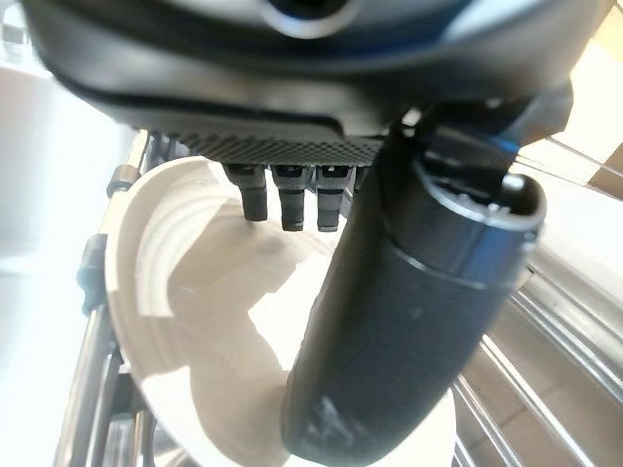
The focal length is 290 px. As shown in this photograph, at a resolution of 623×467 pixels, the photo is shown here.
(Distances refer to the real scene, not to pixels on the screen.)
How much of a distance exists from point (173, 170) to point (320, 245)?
0.097 meters

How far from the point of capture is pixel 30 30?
1.79 inches

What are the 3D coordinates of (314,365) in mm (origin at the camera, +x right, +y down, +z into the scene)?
(1, 34, 76)

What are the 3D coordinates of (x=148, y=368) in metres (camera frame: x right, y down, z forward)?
(-0.055, 0.045, 0.101)

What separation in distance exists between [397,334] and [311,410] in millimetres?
39

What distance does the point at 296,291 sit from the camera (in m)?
0.168

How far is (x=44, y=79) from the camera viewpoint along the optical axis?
227mm

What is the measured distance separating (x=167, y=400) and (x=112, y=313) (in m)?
0.034

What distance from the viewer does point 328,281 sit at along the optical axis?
73mm

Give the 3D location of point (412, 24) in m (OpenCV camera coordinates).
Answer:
(0.014, -0.028, 0.041)

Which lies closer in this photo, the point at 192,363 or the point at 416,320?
the point at 416,320

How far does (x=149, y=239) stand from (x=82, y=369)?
5.5 cm

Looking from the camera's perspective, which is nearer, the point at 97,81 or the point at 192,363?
the point at 97,81

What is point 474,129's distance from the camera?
2.06 inches

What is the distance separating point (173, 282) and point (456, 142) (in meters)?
0.119

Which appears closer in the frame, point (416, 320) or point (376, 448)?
point (416, 320)

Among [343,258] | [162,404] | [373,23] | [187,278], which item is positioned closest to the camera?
[373,23]

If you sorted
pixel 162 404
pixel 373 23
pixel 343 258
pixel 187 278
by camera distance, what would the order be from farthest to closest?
pixel 187 278 > pixel 162 404 > pixel 343 258 > pixel 373 23

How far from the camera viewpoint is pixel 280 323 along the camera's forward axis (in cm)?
14.8

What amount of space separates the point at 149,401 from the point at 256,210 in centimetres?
9.4

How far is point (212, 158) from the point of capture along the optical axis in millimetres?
86

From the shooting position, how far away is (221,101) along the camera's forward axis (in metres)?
0.054

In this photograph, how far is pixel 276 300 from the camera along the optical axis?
158mm
